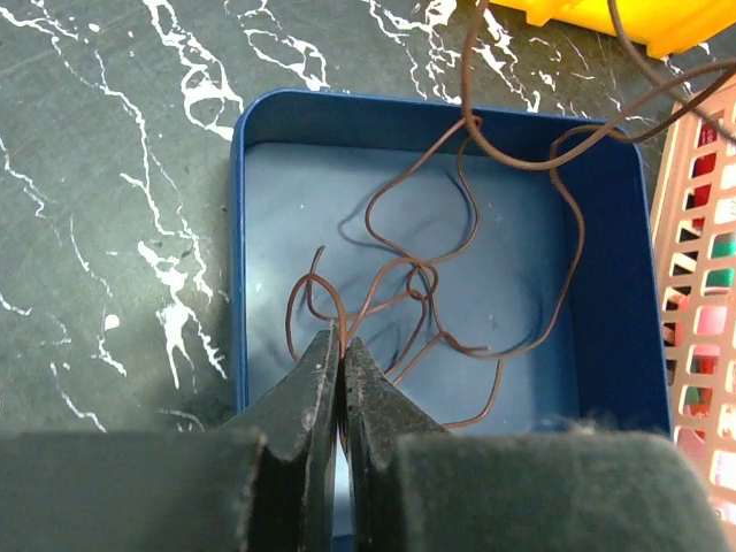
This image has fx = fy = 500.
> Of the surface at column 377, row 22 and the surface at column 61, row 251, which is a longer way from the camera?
The surface at column 377, row 22
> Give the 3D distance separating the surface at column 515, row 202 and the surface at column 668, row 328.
~108 mm
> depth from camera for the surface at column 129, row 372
~205 mm
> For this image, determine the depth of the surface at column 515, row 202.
~275 mm
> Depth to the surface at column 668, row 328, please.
~275 mm
